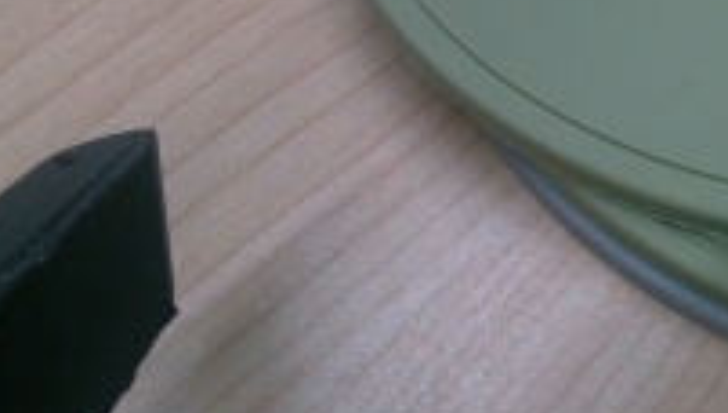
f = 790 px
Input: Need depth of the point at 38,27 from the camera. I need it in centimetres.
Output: About 14.3 centimetres from the camera.
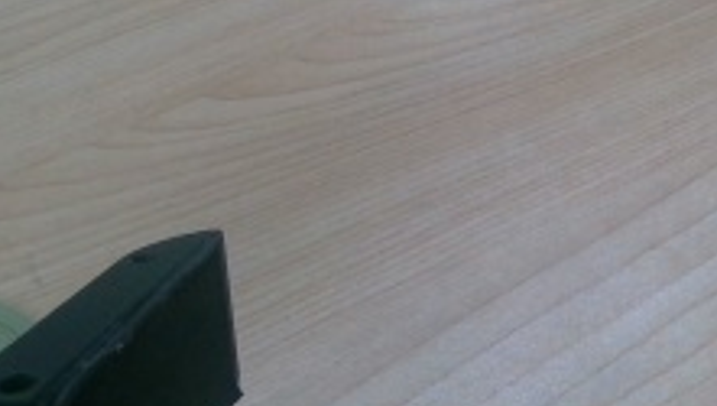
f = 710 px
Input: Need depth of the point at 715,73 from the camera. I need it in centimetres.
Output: About 21.3 centimetres from the camera.
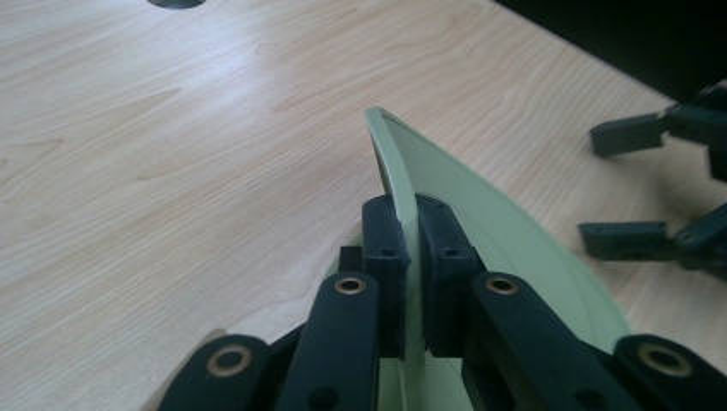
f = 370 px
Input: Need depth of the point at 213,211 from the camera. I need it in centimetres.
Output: About 19.5 centimetres from the camera.
